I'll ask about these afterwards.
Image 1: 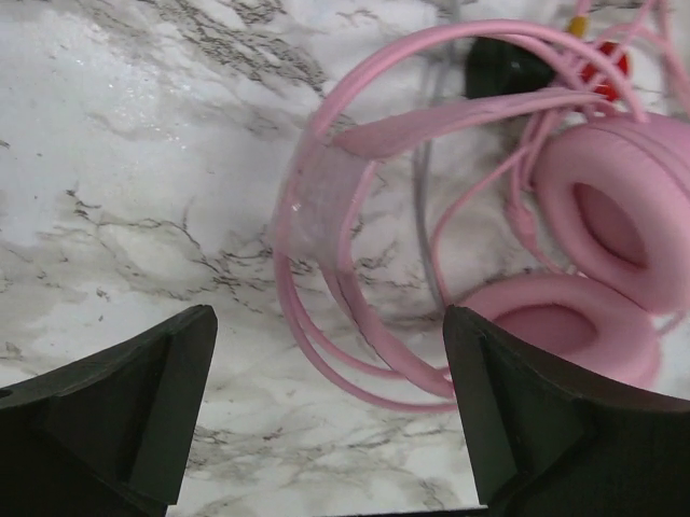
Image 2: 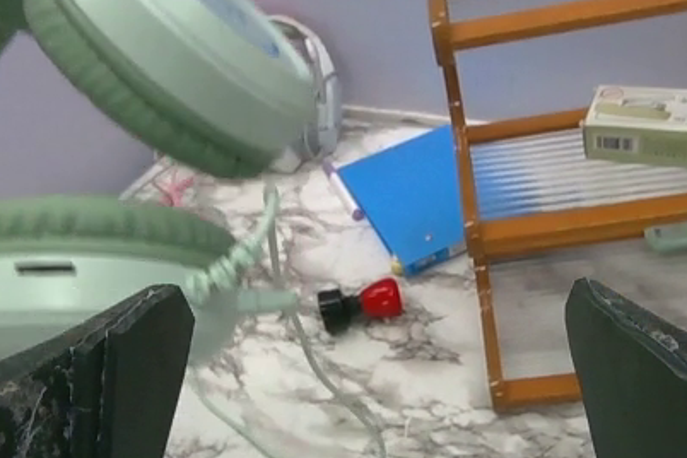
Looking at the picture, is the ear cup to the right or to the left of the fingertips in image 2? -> left
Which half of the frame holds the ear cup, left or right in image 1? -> right
